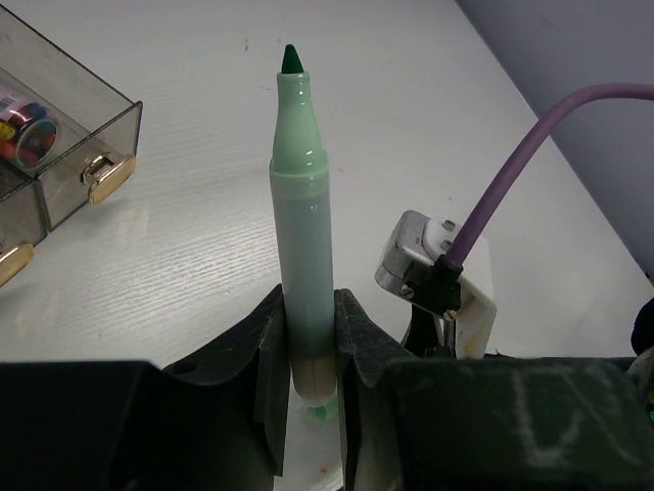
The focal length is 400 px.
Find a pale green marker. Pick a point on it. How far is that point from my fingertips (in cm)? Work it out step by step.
Where the fingertips would meet: pixel (314, 295), depth ≈ 14.9 cm
Pale green marker: pixel (298, 164), depth ≈ 9.1 cm
Ahead = object depth − fingertip depth = 9.1 − 14.9 = -5.8 cm
Right of the fingertips ≈ -0.1 cm
Down from the fingertips ≈ -3.6 cm
Distance = √(ahead² + right² + down²) = √((-5.8)² + (-0.1)² + (-3.6)²) = 6.8 cm
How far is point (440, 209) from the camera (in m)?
0.435
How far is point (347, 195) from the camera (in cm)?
38.0
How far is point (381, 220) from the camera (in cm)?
38.7
